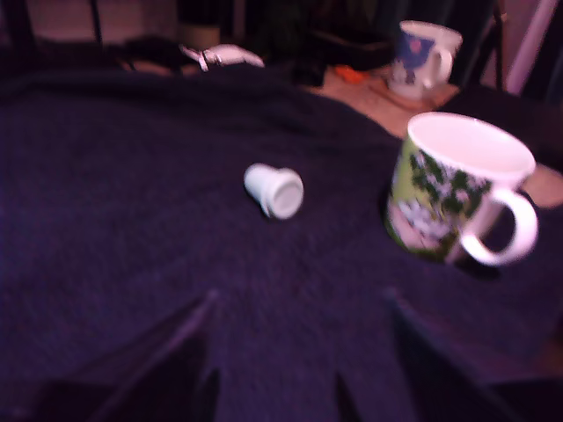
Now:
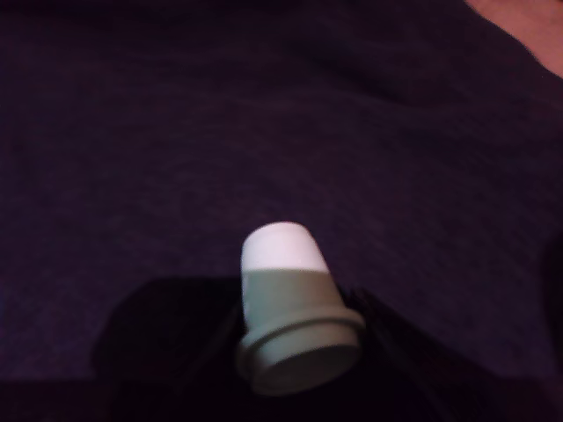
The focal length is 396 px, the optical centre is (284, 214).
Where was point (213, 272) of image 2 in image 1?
[240, 190]
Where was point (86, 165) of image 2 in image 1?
[180, 157]
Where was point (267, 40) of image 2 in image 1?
[255, 117]
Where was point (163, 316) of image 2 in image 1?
[222, 200]
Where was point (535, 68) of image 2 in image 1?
[382, 130]
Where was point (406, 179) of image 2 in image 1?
[320, 165]
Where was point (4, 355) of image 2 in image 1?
[162, 208]
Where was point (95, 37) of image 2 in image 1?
[174, 114]
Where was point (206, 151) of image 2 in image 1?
[231, 154]
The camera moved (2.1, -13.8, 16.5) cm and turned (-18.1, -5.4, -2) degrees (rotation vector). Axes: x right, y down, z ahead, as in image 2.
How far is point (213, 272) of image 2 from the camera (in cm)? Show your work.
Same point in image 1: (240, 190)
Lens distortion: small
Without the rotation = (240, 190) rotated by (18.1, 5.4, 2) degrees = (279, 57)
Parallax in y = 57 − 272 = -215 px
Pixels from centre = 57 − 214 = -157 px
Depth = (focal length × move down − pixels from centre × move ahead) / parallax = (396 × (-13.8) − (-157) × 16.5) / (-215) = (-5464.8 − (-2590.5)) / (-215) = -2874.3 / (-215) = 13.4 cm
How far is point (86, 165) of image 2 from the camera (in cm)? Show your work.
Same point in image 1: (180, 157)
Lens distortion: small
Without the rotation = (180, 157) rotated by (18.1, 5.4, 2) degrees = (215, 18)
Parallax in y = 18 − 165 = -147 px
Pixels from centre = 18 − 214 = -196 px
Depth = (focal length × move down − pixels from centre × move ahead) / parallax = (396 × (-13.8) − (-196) × 16.5) / (-147) = (-5464.8 − (-3234)) / (-147) = -2230.8 / (-147) = 15.2 cm
